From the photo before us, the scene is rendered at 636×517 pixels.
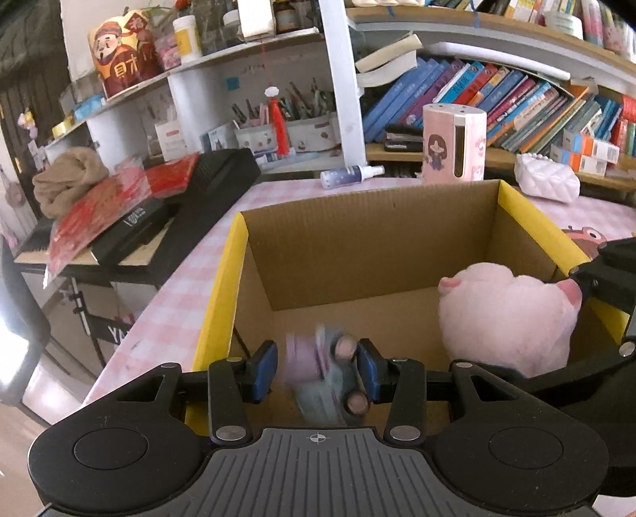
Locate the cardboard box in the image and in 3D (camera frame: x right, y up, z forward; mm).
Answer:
(370,247), at (44, 24, 257)

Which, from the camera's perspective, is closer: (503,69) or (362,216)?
(362,216)

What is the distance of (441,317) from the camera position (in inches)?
6.93

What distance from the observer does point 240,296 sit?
19.4cm

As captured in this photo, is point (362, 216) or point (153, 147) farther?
point (153, 147)

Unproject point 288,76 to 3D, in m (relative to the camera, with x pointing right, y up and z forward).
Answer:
(-0.085, 0.535, 0.675)

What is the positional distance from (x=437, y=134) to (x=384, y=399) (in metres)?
0.31

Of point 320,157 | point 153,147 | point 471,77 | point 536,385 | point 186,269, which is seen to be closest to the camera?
point 536,385

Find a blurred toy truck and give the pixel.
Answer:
(326,378)

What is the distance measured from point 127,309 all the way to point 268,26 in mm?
1217

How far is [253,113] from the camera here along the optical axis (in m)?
0.69

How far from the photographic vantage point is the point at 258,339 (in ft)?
0.72

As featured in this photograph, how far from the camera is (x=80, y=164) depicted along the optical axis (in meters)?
0.66

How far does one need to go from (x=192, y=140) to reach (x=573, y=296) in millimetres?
792

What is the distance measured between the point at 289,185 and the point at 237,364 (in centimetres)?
50.2

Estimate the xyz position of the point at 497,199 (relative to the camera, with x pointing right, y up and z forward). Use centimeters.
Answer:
(16.3, 6.8, 23.1)

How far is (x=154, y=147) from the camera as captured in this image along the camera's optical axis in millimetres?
773

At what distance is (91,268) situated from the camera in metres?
0.45

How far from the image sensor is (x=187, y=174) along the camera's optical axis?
1.789 ft
